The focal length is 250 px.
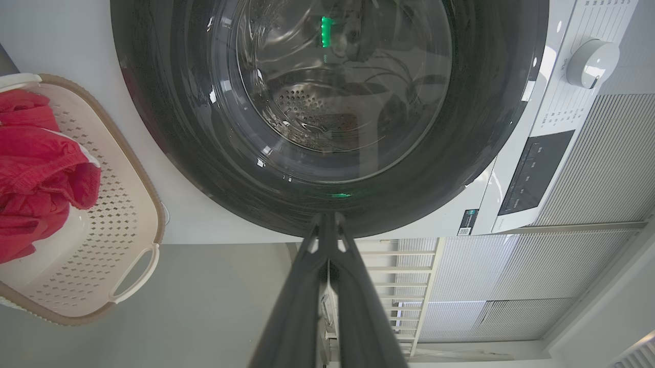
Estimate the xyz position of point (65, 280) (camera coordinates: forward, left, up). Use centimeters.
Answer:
(40.0, 44.6, -14.6)

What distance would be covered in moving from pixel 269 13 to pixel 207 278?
0.82 meters

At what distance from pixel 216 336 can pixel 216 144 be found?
33.12 inches

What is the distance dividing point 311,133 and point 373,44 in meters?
0.16

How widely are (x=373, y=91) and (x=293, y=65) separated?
0.12 meters

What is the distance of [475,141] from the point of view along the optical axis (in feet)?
1.08

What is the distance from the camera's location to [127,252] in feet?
1.52

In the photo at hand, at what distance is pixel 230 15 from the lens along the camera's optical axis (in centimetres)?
32.3

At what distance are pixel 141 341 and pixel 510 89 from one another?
87.6 centimetres

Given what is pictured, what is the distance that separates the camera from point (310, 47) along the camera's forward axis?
0.35m

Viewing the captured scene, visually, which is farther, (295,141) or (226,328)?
(226,328)

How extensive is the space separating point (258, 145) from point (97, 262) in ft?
1.22

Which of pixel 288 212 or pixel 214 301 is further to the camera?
pixel 214 301

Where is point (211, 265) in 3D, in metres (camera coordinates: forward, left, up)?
(0.880, 0.414, -0.250)

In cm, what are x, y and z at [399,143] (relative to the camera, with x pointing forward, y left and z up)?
(39.7, -11.5, 8.3)

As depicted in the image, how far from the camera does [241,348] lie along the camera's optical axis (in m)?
1.09

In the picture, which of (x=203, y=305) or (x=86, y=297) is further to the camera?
(x=203, y=305)

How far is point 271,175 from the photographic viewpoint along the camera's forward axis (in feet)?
1.42

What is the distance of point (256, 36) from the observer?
0.34 metres

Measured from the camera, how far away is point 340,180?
17.37 inches

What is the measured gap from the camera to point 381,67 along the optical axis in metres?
0.35
